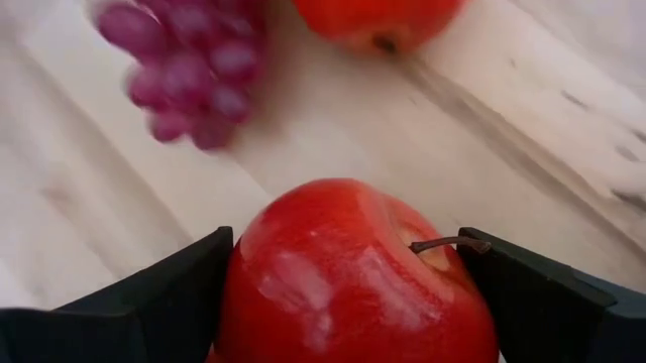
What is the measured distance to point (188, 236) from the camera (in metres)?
0.169

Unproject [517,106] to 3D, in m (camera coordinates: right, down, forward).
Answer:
(0.088, -0.034, 0.145)

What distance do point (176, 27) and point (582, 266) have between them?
0.190 m

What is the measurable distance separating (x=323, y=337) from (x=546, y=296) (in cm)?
5.0

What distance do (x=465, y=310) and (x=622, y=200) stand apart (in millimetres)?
114

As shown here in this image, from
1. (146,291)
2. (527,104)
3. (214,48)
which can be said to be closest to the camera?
(146,291)

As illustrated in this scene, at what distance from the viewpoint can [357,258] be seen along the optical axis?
0.073 metres

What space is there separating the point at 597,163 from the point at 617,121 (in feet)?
0.064

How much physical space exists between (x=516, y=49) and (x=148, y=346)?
0.567ft

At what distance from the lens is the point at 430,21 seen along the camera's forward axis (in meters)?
0.114

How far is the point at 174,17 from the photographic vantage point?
12.0 cm

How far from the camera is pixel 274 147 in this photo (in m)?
0.163

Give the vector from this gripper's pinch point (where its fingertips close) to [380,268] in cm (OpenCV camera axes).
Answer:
(0.3, 0.0, -3.7)

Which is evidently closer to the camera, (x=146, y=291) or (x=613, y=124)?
(x=146, y=291)

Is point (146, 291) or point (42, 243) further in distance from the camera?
point (42, 243)

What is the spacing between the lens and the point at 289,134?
162 mm

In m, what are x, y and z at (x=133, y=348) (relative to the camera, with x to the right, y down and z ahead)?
(-0.033, 0.029, 0.058)

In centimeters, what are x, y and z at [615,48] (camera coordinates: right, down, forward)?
(12.6, -5.7, 13.9)

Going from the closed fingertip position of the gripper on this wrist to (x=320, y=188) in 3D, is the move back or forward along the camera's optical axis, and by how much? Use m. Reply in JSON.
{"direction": "back", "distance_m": 0.020}

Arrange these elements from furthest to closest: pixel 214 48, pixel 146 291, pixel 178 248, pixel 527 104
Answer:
1. pixel 178 248
2. pixel 527 104
3. pixel 214 48
4. pixel 146 291

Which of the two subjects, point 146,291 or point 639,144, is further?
point 639,144

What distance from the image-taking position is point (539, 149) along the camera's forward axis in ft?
0.468

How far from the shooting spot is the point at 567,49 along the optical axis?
14.2 cm

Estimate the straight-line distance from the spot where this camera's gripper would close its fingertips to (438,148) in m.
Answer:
0.069

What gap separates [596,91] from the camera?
0.458ft

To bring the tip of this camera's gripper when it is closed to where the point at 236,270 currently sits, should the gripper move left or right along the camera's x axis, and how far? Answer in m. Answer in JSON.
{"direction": "left", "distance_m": 0.032}

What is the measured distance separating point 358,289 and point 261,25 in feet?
0.377
